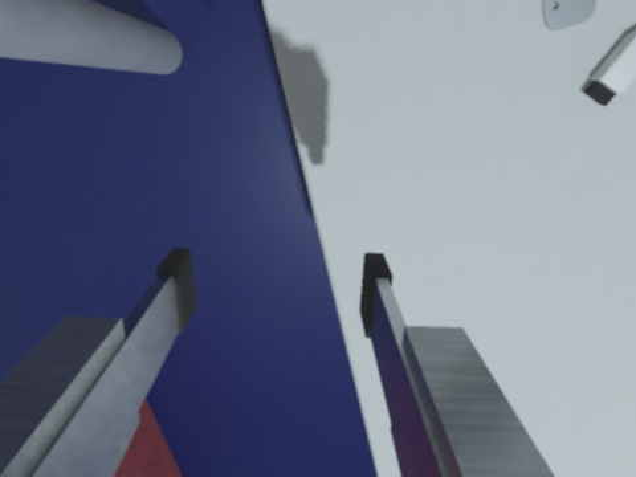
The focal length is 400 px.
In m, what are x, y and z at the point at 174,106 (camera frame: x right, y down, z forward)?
(-0.330, -0.302, 0.892)

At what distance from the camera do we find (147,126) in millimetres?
907

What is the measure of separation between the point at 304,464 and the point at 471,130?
1295 mm

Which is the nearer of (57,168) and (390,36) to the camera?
(390,36)

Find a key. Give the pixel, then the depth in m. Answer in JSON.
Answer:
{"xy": [566, 12], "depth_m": 0.225}

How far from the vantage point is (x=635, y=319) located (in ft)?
0.97

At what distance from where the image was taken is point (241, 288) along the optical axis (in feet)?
3.45

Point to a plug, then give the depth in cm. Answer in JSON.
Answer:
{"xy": [624, 65], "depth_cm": 22.8}

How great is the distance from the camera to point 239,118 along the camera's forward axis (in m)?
0.90

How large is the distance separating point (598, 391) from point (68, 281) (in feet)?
3.80

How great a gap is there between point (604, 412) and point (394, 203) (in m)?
0.24

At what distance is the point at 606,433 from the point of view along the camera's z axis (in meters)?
0.33

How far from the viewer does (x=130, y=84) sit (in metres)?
0.88

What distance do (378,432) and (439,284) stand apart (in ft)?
0.47

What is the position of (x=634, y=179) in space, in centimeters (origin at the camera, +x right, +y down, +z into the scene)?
(19.6, -3.7, 26.0)

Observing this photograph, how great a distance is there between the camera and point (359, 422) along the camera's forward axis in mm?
1205

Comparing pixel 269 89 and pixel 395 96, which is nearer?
pixel 395 96

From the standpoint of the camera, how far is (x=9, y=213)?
38.66 inches
